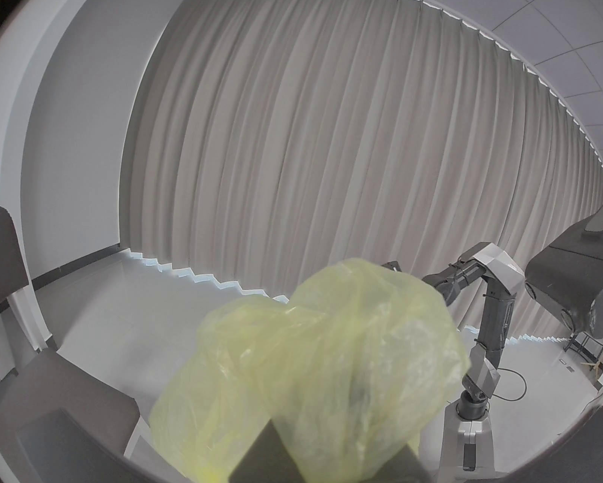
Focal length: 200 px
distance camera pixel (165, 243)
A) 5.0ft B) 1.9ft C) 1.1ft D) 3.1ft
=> A)
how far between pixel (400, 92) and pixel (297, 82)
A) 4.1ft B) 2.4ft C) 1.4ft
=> B)
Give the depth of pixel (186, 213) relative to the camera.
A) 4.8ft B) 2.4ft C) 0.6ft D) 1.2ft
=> A)
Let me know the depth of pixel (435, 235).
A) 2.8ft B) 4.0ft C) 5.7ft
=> B)
